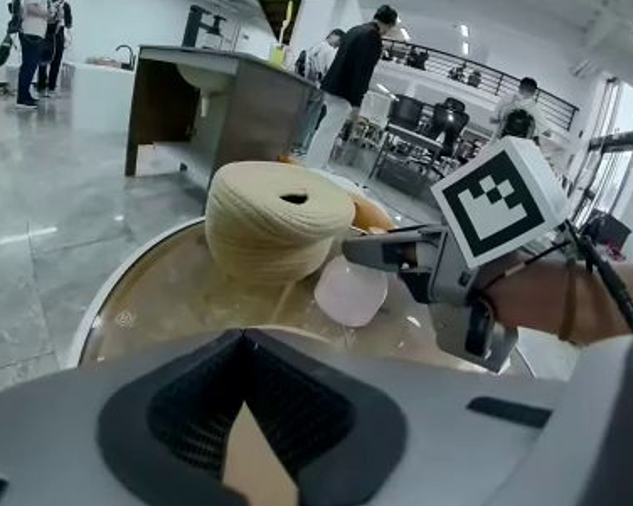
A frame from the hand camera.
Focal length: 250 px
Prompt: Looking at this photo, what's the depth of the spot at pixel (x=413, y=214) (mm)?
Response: approx. 2747 millimetres

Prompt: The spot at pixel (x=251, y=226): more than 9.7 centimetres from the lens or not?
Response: yes

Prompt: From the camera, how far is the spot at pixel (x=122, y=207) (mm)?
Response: approx. 934 millimetres

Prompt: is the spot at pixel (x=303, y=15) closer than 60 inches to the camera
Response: no

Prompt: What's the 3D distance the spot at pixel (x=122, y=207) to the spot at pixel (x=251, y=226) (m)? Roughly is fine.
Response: approx. 1.09 metres

